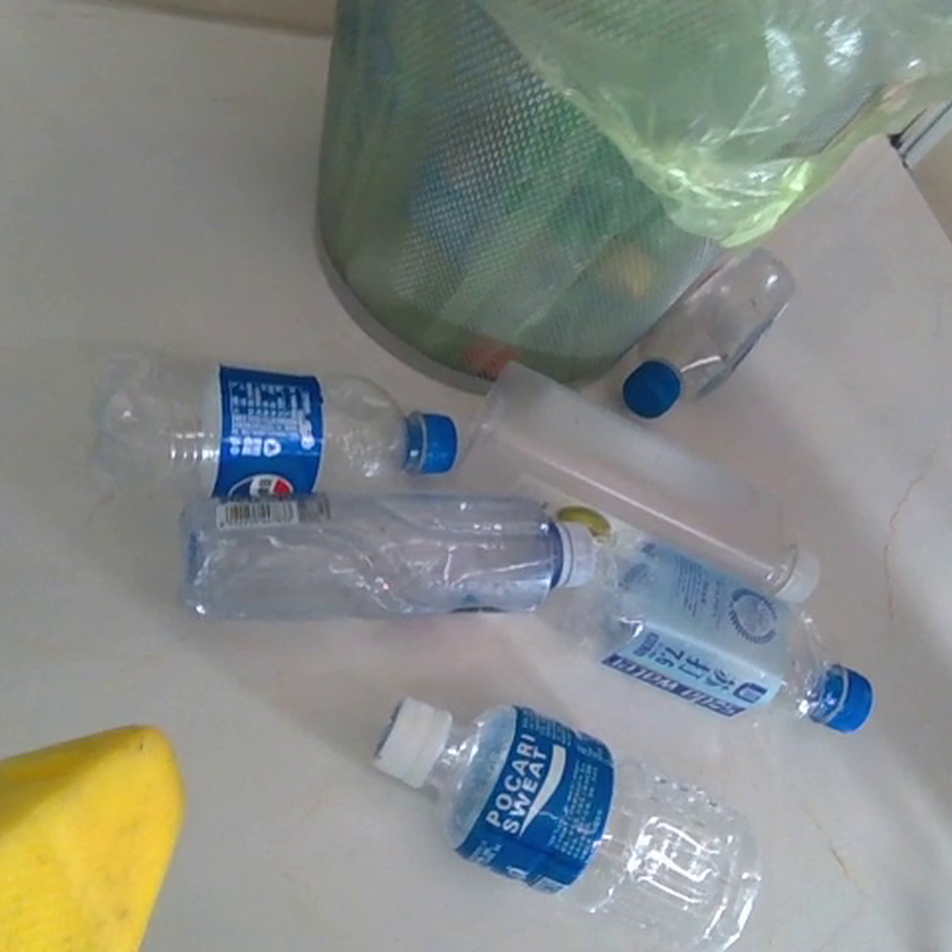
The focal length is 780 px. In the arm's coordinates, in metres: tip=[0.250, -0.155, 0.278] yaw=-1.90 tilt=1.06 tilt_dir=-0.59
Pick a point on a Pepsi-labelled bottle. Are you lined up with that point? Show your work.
Pepsi-labelled bottle: pixel (258, 425)
Going straight down, the gripper lands at: (291, 894)
Gap right in the picture ≈ -0.047 m
Gap up in the picture ≈ 0.167 m
Picture right, in the arm's axes = (cos(yaw), sin(yaw)) = (cos(-1.90), sin(-1.90)) = (-0.323, -0.946)
Picture up, in the arm's axes = (-sin(yaw), cos(yaw)) = (0.946, -0.323)
Move = gap right · picture right + gap up · picture up = -0.047 · (-0.323, -0.946) + 0.167 · (0.946, -0.323) = (0.173, -0.009) m
New position = tip + move = (0.250, -0.155) + (0.173, -0.009) = (0.423, -0.164) m
Length of the move = √(0.173² + (-0.009)²) = 0.173 m
Lined up (within 0.02 m)? 0.173 ≥ 0.02, so no
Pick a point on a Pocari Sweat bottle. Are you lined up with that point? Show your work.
Pocari Sweat bottle: pixel (574, 804)
Going straight down, the gripper lands at: (291, 894)
Gap right in the picture ≈ 0.093 m
Gap up in the picture ≈ 0.029 m
Picture right, in the arm's axes = (cos(yaw), sin(yaw)) = (cos(-1.90), sin(-1.90)) = (-0.323, -0.946)
Picture up, in the arm's axes = (-sin(yaw), cos(yaw)) = (0.946, -0.323)
Move = gap right · picture right + gap up · picture up = 0.093 · (-0.323, -0.946) + 0.029 · (0.946, -0.323) = (-0.003, -0.097) m
New position = tip + move = (0.250, -0.155) + (-0.003, -0.097) = (0.247, -0.252) m
Length of the move = √((-0.003)² + (-0.097)²) = 0.097 m
Lined up (within 0.02 m)? 0.097 ≥ 0.02, so no
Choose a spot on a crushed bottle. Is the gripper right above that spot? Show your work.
Crushed bottle: pixel (377, 558)
Going straight down, the gripper lands at: (291, 894)
Gap right in the picture ≈ 0.010 m
Gap up in the picture ≈ 0.122 m
Picture right, in the arm's axes = (cos(yaw), sin(yaw)) = (cos(-1.90), sin(-1.90)) = (-0.323, -0.946)
Picture up, in the arm's axes = (-sin(yaw), cos(yaw)) = (0.946, -0.323)
Move = gap right · picture right + gap up · picture up = 0.010 · (-0.323, -0.946) + 0.122 · (0.946, -0.323) = (0.112, -0.049) m
New position = tip + move = (0.250, -0.155) + (0.112, -0.049) = (0.362, -0.204) m
Length of the move = √(0.112² + (-0.049)²) = 0.122 m
Lined up (within 0.02 m)? 0.122 ≥ 0.02, so no
